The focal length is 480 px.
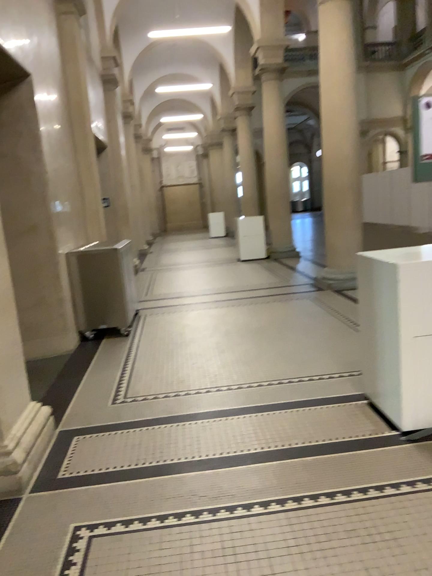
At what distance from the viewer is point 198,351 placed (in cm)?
455

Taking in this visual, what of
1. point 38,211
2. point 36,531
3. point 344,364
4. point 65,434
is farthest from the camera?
point 38,211

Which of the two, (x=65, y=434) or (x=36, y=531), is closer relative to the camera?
(x=36, y=531)

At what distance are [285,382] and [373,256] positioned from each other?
49.6 inches

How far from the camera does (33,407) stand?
117 inches

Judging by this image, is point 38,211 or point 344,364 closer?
point 344,364

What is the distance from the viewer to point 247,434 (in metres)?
2.91

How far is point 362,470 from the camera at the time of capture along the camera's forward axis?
2389 mm

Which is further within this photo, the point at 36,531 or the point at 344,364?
the point at 344,364

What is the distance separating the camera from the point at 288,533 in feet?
6.63

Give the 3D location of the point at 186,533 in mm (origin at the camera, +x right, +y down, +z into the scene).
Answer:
(-129, 1058, 2061)

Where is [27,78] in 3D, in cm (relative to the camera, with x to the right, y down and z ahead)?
(-182, -199, 461)

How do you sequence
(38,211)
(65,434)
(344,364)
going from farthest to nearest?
(38,211)
(344,364)
(65,434)

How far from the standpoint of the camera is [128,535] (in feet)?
6.91

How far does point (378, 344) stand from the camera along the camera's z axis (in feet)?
9.68

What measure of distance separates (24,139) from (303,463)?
386 centimetres

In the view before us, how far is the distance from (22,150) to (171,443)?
3.21 meters

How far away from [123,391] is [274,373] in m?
1.19

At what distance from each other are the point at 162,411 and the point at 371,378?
1437 mm

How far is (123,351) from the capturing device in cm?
475

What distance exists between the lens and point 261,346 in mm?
4527

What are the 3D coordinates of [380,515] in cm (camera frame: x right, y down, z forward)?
(70, 99, 207)

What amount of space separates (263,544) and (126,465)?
971 mm
